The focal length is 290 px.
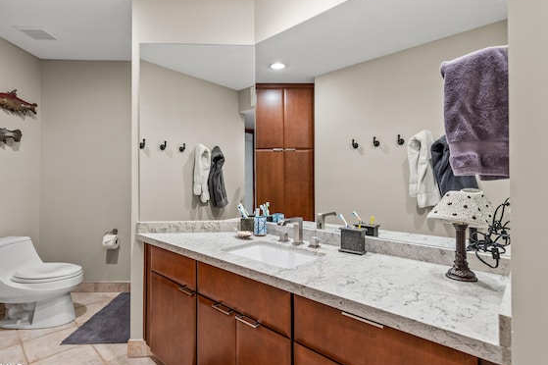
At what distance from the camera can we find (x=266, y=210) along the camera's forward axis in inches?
80.1

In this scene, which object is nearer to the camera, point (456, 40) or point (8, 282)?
point (456, 40)

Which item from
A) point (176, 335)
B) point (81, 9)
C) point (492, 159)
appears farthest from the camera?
point (81, 9)

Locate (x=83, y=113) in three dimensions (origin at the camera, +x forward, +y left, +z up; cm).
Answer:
(306, 206, 75)

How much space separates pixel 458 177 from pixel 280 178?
3.54 feet

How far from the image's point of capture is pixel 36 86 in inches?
117

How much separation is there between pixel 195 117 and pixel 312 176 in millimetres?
1006

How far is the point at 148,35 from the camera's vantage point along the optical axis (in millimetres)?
2023

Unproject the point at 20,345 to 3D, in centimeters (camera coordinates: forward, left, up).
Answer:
(211, 188, -121)

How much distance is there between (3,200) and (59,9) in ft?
5.68

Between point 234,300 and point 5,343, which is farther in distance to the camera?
point 5,343

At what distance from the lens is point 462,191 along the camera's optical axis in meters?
1.17

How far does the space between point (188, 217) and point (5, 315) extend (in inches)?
79.0

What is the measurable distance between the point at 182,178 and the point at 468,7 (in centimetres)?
189

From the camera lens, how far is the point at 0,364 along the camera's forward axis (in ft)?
6.23

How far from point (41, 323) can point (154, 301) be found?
1316 millimetres

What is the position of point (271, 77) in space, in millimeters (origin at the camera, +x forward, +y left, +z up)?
(2040, 23, 749)

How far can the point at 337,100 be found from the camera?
1699 millimetres

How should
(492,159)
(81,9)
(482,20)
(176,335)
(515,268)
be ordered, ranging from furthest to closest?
(81,9) → (176,335) → (482,20) → (492,159) → (515,268)

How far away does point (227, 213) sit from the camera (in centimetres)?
218

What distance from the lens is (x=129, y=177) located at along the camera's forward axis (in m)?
3.14

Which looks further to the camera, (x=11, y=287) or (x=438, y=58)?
(x=11, y=287)

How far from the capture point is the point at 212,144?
219 cm
